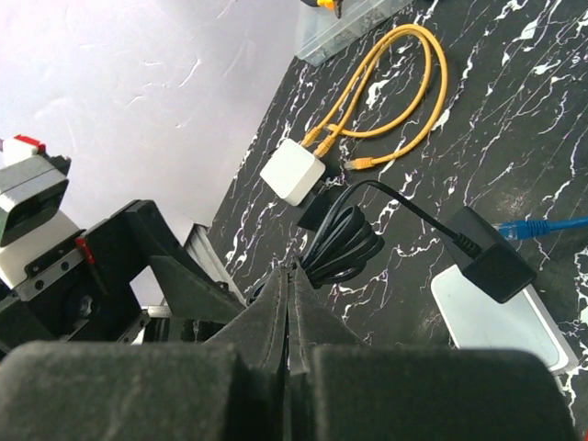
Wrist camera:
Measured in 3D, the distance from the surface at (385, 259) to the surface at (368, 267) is 0.024 meters.
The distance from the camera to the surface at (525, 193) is 0.335 meters.
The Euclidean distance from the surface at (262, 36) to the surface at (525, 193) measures 0.545 meters.
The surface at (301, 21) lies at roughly 0.638 meters from the camera.
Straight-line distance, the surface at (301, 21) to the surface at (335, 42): 0.086 meters.
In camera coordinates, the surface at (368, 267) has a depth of 0.444 meters.
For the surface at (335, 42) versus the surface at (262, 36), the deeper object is the surface at (262, 36).
